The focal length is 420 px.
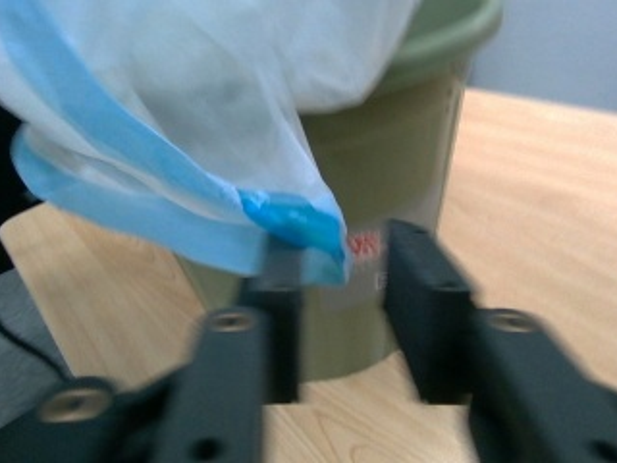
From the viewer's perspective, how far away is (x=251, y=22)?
119 mm

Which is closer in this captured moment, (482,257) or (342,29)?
(342,29)

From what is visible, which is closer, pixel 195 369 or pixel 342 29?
pixel 195 369

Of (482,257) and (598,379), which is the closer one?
(598,379)

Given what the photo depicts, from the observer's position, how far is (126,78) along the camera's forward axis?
121 mm

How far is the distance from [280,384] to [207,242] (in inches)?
2.01

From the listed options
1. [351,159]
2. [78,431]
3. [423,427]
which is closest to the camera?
[78,431]

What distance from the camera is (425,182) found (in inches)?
7.32

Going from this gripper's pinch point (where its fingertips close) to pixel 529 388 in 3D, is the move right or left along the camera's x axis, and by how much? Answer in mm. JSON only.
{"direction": "right", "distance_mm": 20}

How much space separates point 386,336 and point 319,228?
0.590 feet

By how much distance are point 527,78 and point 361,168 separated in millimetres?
1913

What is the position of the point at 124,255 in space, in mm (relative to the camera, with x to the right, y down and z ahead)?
(-179, 23, 405)

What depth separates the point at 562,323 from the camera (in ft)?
0.908

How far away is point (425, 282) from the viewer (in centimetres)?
7.6

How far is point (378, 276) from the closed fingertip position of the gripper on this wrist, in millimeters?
103

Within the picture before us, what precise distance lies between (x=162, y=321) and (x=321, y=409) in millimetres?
149

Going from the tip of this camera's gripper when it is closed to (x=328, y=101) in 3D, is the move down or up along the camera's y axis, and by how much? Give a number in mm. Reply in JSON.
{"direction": "up", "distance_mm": 43}

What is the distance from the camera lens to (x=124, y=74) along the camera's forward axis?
12.0cm

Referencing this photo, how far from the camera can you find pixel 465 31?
5.81 inches

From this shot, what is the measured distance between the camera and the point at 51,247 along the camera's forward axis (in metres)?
0.433

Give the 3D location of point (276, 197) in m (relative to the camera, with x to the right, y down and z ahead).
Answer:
(-0.008, -0.008, 0.099)

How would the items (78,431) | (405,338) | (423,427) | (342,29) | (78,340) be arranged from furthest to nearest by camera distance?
(78,340) → (423,427) → (342,29) → (405,338) → (78,431)

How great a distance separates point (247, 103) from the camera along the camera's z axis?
10.4cm

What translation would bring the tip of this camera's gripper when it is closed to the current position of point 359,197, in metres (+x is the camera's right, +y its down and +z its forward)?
(0.012, -0.020, 0.060)

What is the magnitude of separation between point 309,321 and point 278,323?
153 millimetres

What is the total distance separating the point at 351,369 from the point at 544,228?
21.3 cm

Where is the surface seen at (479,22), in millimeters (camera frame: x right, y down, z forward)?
(63, -77, 154)
